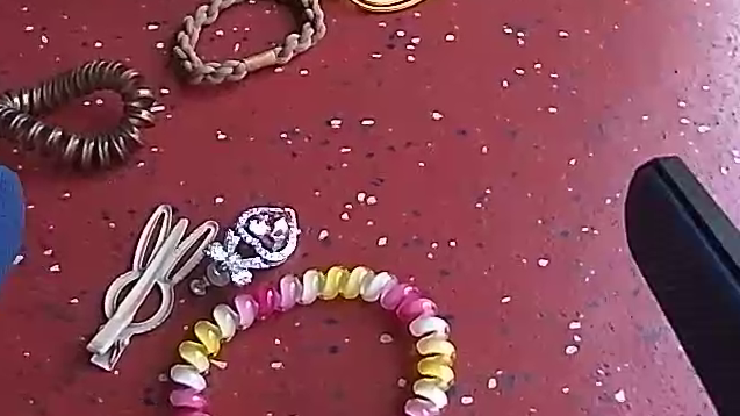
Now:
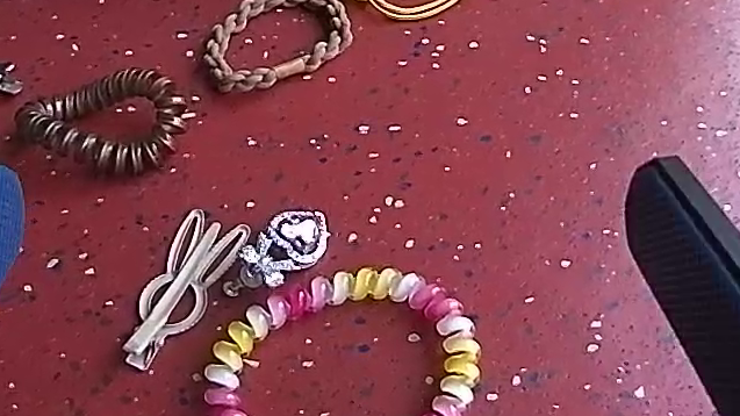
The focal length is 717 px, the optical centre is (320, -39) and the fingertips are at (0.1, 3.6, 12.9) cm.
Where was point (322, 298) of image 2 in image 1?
[291, 297]
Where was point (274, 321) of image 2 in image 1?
[242, 320]
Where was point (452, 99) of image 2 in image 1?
[427, 92]
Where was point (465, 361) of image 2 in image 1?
[439, 363]
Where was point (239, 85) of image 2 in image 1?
[209, 78]
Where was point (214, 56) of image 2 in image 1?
[184, 48]
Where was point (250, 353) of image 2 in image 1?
[217, 354]
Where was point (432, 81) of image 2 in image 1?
[407, 74]
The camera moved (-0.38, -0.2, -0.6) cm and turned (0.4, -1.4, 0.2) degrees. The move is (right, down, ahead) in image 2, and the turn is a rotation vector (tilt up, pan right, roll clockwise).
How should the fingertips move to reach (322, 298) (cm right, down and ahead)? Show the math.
In image 1: (291, 297)
Lens distortion: too large to triangulate
Estimated depth ≈ 18.1 cm
Right of the camera ≈ 0.1 cm
Down from the camera ≈ 9.2 cm
From the fingertips = (right, down, depth) − fingertips = (0.1, 9.2, 18.1) − (0.1, 3.6, 12.9) = (0.0, 5.6, 5.2) cm
Would closing now pinch that exact spot? no
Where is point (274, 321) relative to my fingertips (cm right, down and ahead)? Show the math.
In image 1: (242, 320)
Lens distortion: too large to triangulate
Estimated depth ≈ 17.6 cm
Right of the camera ≈ -1.2 cm
Down from the camera ≈ 9.7 cm
From the fingertips = (right, down, depth) − fingertips = (-1.2, 9.7, 17.6) − (0.1, 3.6, 12.9) = (-1.3, 6.1, 4.7) cm
Would closing now pinch that exact spot? no
